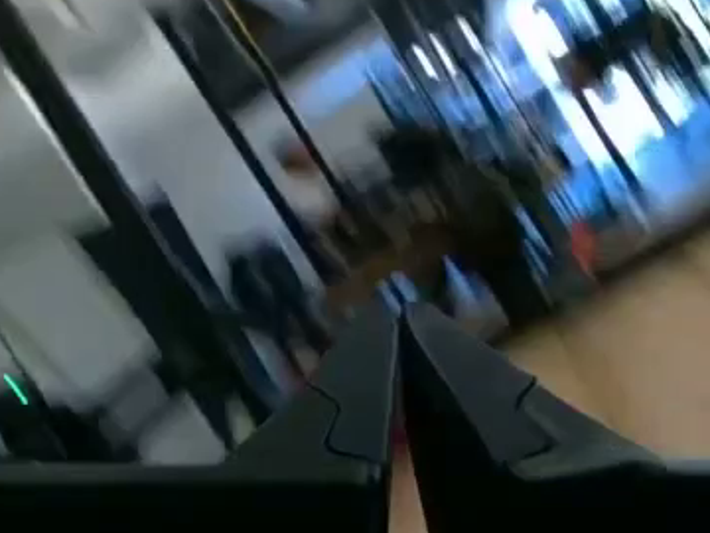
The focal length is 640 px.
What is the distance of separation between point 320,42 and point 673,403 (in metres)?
2.52

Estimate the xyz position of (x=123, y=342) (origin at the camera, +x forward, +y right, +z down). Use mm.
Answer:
(3084, -1115, 361)

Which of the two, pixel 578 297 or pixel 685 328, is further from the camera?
pixel 578 297

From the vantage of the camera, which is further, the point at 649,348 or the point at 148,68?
the point at 148,68

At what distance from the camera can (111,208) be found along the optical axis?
749 millimetres

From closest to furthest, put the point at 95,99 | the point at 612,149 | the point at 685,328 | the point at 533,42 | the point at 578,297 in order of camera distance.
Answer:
the point at 685,328 → the point at 578,297 → the point at 95,99 → the point at 533,42 → the point at 612,149

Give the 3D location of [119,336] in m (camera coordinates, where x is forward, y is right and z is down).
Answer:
(3.087, -1.136, 0.334)

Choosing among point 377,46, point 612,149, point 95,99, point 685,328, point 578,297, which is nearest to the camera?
point 685,328

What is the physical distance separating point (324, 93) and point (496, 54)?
0.93 meters

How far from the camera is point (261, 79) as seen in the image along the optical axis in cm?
258.5

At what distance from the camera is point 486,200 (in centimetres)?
62.9

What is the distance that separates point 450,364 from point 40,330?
3.09 m

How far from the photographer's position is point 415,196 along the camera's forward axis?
2.072 ft

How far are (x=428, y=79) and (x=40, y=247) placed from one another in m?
2.00

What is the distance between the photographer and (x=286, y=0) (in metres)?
2.65

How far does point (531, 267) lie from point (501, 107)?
2.53 meters

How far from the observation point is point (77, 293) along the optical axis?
3057 mm

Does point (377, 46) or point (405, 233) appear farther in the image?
point (377, 46)

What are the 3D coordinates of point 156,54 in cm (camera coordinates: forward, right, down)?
(253.8, -80.5, -86.3)

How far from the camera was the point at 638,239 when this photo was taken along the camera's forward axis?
0.82m

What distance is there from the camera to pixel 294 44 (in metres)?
2.70

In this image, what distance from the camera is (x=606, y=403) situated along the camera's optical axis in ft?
1.84

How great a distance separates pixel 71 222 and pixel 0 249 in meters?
0.34
